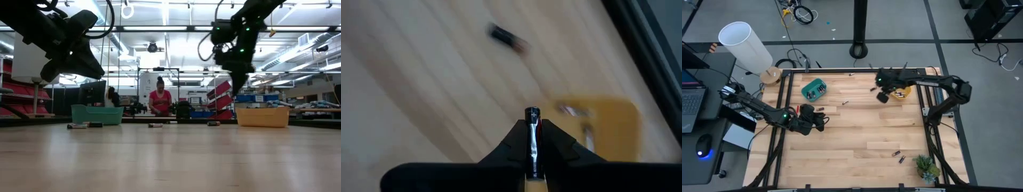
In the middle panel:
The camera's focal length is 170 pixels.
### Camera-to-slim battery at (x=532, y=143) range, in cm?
8.8 cm.

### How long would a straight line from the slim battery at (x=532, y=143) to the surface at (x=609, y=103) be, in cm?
14.4 cm.

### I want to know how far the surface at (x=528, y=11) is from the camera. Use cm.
20.5 cm.

